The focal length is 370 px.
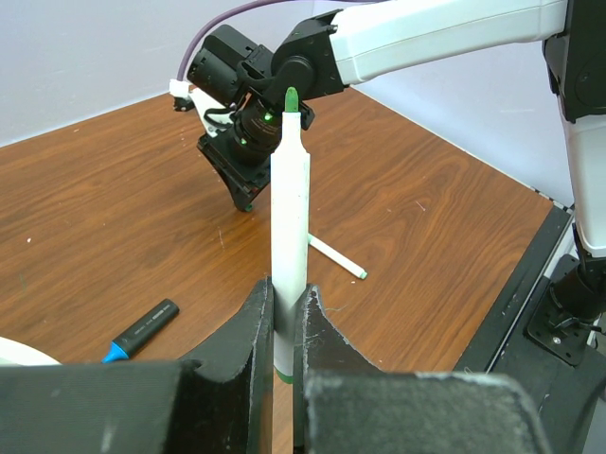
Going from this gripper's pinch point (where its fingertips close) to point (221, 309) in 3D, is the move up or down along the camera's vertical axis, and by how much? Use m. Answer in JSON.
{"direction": "down", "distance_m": 0.073}

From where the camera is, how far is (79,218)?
19.80 inches

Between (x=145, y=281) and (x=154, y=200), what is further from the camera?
(x=154, y=200)

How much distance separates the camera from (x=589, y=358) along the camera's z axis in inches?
18.61

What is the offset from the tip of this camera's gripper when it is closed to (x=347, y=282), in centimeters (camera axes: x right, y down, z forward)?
(6.1, 4.7, 35.5)

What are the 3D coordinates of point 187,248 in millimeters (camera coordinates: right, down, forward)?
(-164, 25, 499)

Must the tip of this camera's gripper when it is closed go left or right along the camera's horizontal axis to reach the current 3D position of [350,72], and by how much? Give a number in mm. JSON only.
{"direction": "right", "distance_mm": 45}

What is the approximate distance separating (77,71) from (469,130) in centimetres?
75.8

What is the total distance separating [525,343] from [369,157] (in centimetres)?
39.9

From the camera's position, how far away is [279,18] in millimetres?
855

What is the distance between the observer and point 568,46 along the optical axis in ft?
0.893

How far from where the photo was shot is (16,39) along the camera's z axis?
512 mm

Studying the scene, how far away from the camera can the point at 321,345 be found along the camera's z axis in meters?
0.089

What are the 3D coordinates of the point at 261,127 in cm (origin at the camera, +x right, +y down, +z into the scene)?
(-5.1, -11.2, 40.0)

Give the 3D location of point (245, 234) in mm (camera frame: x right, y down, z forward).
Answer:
(-91, 6, 530)

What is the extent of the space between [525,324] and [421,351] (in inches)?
6.50

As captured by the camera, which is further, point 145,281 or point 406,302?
point 406,302

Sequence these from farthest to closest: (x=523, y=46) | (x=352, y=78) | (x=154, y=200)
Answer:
(x=523, y=46)
(x=154, y=200)
(x=352, y=78)

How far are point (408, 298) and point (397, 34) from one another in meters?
0.330

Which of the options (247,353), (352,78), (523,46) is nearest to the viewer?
(247,353)

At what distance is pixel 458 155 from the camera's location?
753mm

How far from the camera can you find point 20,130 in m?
0.583

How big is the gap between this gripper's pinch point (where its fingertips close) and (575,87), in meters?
0.294

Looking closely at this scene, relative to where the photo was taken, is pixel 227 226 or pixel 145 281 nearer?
pixel 145 281

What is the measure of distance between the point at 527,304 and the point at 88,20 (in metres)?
0.784

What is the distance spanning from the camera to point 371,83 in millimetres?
909

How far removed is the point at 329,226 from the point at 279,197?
448 mm
